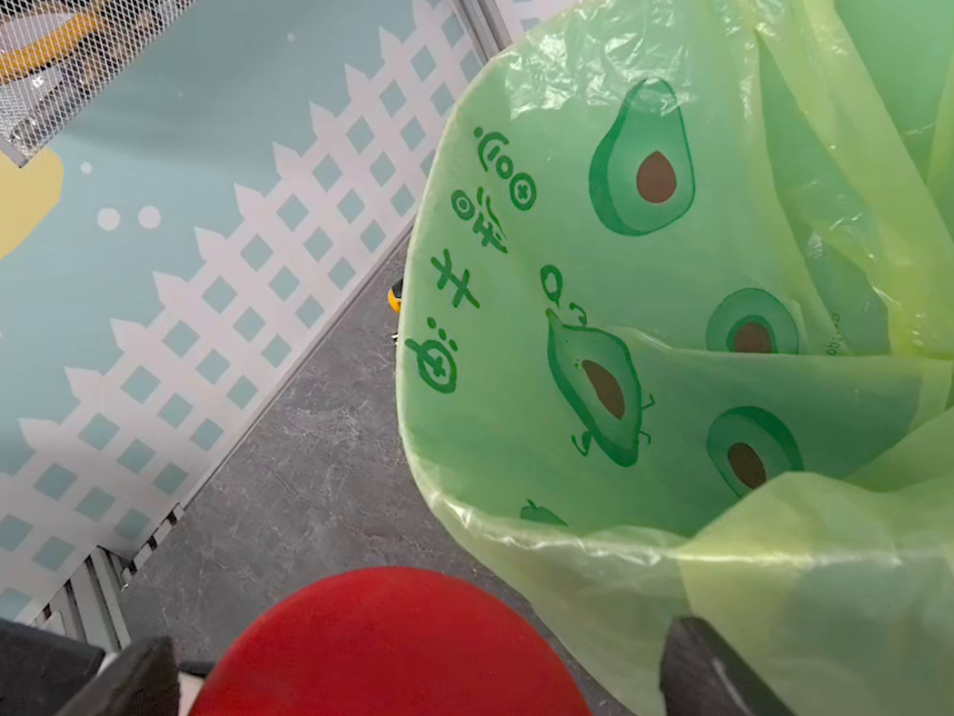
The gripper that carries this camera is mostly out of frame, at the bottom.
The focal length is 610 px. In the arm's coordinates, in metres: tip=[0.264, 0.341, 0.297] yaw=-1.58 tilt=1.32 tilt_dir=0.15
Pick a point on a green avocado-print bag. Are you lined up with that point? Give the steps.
Green avocado-print bag: at (870, 280)
Spot straight below the gripper: (409, 685)
Error right in the image ≈ 0.144 m
Error up in the image ≈ 0.185 m
Image right, in the arm's axes = (cos(yaw), sin(yaw)) = (cos(-1.58), sin(-1.58)) = (-0.009, -1.000)
Image up, in the arm's axes = (-sin(yaw), cos(yaw)) = (1.000, -0.009)
Move = error right × image right + error up × image up = 0.144 × (-0.009, -1.000) + 0.185 × (1.000, -0.009) = (0.184, -0.146) m
Goal = tip + move = (0.264, 0.341) + (0.184, -0.146) = (0.448, 0.195) m
Length of the move = √(0.184² + (-0.146)²) = 0.235 m
Lined up (within 0.02 m)? 0.235 ≥ 0.02, so no
